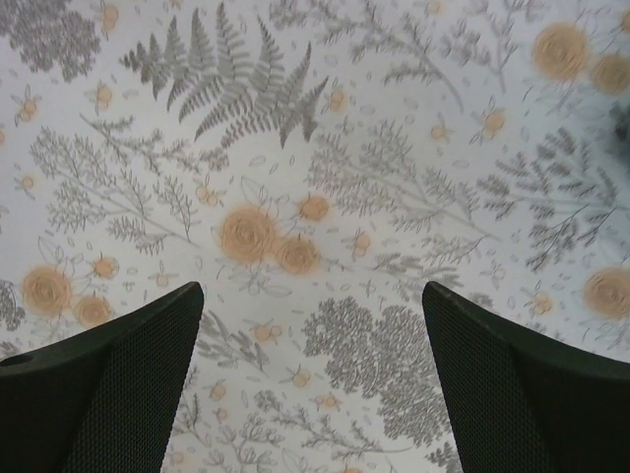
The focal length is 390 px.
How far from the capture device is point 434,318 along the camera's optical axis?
136 mm

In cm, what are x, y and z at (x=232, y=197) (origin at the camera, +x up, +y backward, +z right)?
(3.3, -29.6, -6.3)

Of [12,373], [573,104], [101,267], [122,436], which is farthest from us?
[101,267]

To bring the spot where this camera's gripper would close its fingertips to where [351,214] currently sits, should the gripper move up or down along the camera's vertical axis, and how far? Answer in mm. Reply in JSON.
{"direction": "up", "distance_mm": 39}

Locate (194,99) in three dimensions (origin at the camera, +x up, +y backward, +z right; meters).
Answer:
(0.107, -0.291, -0.091)

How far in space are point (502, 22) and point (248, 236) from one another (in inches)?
9.57

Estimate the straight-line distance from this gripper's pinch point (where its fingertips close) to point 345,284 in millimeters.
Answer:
152

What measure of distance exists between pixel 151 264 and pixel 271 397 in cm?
14.3

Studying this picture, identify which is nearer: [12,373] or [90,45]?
[12,373]

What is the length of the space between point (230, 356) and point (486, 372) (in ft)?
0.814

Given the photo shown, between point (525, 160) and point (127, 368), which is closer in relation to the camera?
point (127, 368)

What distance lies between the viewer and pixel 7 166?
302mm

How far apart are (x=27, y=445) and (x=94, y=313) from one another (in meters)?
0.282

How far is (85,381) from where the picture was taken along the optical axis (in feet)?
0.243

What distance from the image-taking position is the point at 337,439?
311mm

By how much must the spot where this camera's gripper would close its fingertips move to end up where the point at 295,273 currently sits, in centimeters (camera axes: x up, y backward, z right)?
(-0.6, -15.0, -1.4)

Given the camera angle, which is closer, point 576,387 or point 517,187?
point 576,387

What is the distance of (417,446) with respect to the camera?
30.8 cm

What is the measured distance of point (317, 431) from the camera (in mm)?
311

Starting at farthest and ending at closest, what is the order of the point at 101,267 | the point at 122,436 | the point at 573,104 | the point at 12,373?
the point at 101,267 → the point at 573,104 → the point at 122,436 → the point at 12,373

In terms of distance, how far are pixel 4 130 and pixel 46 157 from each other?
0.128ft

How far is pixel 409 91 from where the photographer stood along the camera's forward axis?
283 millimetres

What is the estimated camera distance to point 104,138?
29.7cm

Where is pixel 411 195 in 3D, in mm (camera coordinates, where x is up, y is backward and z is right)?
(34, -290, 72)

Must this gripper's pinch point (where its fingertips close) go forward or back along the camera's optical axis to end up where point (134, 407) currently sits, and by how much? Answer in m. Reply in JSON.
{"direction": "back", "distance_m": 0.055}

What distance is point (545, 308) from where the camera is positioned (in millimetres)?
294
